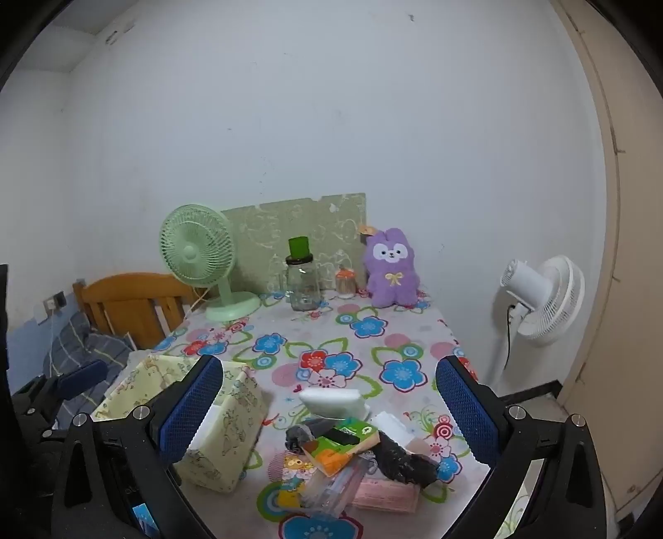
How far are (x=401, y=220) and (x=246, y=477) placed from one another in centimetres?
70.4

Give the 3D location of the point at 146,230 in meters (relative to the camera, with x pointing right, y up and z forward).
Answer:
(-0.690, 0.204, 0.770)

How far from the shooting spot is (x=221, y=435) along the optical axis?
21.6 cm

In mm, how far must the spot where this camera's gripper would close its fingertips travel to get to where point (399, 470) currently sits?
184

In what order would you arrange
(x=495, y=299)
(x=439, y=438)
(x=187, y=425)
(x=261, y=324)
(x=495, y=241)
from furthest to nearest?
(x=495, y=299) → (x=495, y=241) → (x=261, y=324) → (x=439, y=438) → (x=187, y=425)

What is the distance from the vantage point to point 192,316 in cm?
70.3

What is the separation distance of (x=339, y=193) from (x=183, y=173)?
0.53 metres

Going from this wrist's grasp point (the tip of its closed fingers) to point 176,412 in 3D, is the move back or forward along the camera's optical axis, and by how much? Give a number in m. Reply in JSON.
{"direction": "back", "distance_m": 0.062}

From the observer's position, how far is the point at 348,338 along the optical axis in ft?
1.72

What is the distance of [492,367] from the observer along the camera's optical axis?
0.86 metres

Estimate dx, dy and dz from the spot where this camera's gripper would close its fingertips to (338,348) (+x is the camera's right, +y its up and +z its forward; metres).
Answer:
(0.018, -0.090, 0.368)

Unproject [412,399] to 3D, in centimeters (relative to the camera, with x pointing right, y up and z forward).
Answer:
(12.4, -17.3, 34.0)

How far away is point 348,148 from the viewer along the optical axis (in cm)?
64.6

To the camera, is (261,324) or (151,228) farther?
(151,228)

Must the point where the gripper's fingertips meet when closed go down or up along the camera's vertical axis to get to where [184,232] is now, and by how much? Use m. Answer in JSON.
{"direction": "up", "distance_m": 0.159}

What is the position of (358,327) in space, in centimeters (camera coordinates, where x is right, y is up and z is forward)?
(6.5, -9.6, 56.1)

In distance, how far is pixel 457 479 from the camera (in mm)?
200

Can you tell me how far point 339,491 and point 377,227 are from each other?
657 mm

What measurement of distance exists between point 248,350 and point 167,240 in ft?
1.13

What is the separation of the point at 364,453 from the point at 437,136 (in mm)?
772

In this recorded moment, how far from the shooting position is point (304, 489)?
20.3 centimetres

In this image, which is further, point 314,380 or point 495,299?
point 495,299

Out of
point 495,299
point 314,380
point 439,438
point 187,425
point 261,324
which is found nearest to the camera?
point 187,425

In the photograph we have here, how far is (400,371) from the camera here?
1.336 ft

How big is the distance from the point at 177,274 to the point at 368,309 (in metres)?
0.50

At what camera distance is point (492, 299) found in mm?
759
